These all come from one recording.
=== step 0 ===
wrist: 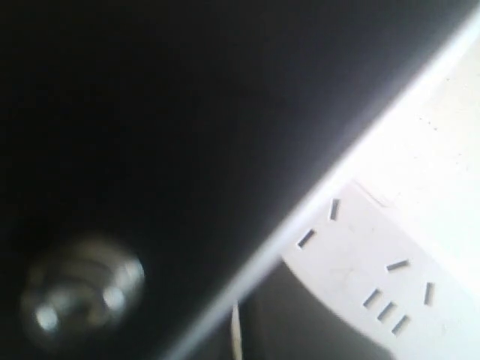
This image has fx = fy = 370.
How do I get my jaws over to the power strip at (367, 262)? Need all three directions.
Right by 5.0 cm, then down by 1.4 cm, then forward by 1.9 cm
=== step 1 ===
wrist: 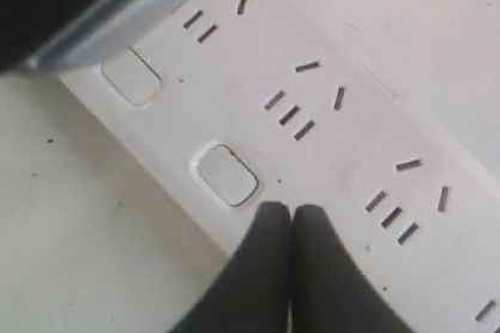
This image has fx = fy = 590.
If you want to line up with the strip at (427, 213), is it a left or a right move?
Right
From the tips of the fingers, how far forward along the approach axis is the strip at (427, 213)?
6.0 cm
